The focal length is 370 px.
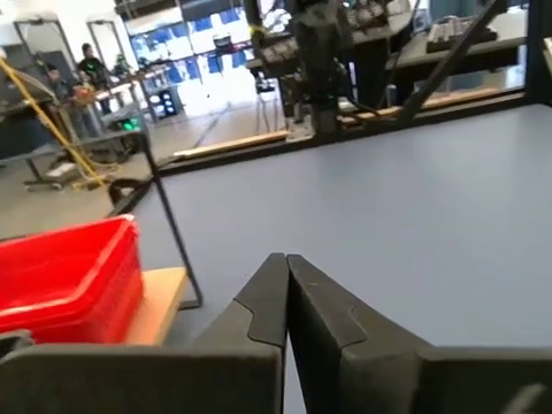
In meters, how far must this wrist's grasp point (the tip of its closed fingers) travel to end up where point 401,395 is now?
0.07

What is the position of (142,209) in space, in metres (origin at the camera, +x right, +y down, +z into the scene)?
(-0.240, 0.005, 0.648)

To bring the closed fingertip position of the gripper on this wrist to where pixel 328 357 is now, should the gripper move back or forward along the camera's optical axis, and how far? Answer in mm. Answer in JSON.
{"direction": "back", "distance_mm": 46}

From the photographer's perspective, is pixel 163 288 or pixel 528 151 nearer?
pixel 163 288

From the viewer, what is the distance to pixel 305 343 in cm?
7.8

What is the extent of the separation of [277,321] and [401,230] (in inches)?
14.88

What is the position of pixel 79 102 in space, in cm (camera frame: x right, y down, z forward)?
(-215.6, -114.4, 393.1)

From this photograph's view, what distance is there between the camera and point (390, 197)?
0.49 meters

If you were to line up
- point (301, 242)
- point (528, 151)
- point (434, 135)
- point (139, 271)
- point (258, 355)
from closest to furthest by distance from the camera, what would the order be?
point (258, 355), point (139, 271), point (301, 242), point (528, 151), point (434, 135)

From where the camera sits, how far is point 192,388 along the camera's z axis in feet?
0.11

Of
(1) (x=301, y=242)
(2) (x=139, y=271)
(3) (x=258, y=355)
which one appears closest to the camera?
(3) (x=258, y=355)

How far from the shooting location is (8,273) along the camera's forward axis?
0.32m

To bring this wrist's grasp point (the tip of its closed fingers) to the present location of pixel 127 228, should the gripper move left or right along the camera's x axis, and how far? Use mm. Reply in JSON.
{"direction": "left", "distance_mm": 120}

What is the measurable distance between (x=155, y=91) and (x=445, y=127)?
4023 mm

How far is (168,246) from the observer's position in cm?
50.2

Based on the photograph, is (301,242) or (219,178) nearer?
(301,242)

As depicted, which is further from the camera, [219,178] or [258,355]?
[219,178]

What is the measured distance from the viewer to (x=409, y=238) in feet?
1.31

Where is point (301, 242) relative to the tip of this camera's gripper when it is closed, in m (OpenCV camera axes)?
(0.027, 0.021, 0.330)

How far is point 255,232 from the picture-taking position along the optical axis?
0.48m

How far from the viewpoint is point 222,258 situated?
0.45 meters

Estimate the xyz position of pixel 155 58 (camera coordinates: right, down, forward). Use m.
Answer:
(-1.366, -1.687, 4.128)

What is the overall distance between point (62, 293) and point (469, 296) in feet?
1.15

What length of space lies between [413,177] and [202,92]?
4.06m

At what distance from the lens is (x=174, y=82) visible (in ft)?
13.72

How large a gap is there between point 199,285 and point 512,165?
424mm

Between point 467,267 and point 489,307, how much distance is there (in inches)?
2.09
